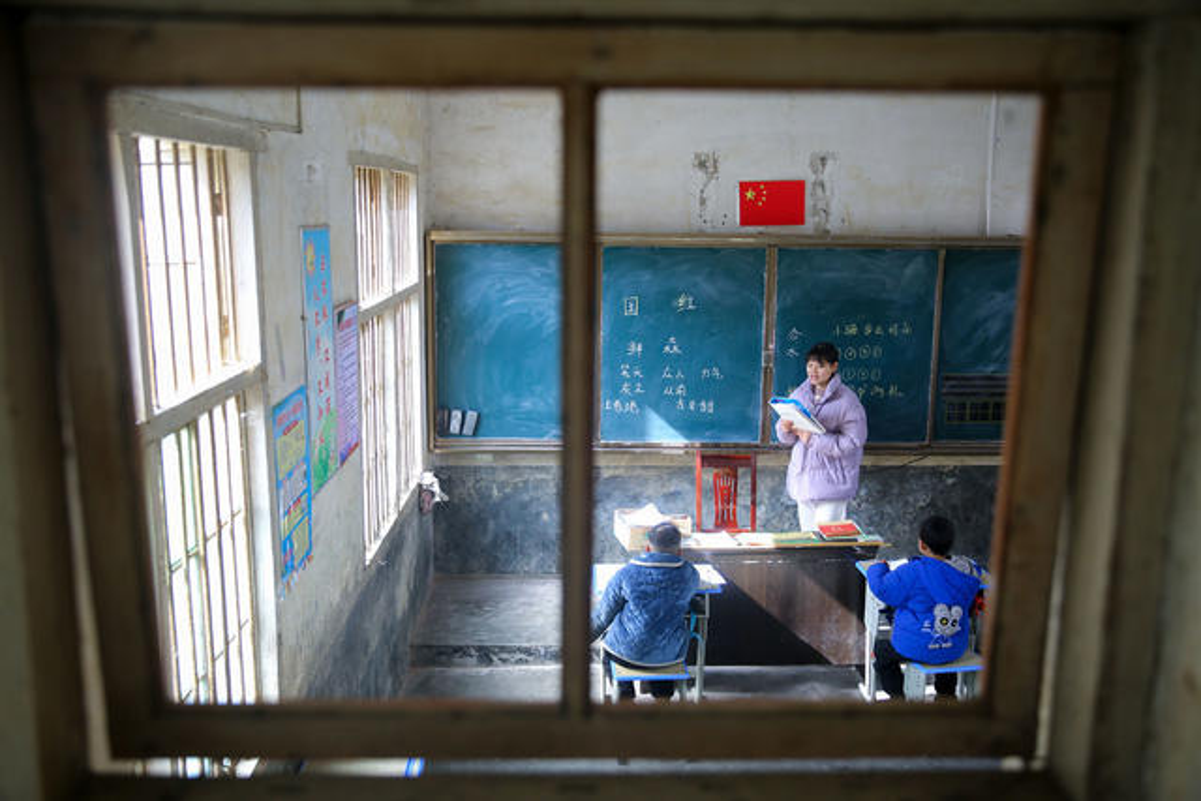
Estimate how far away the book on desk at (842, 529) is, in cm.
457.0
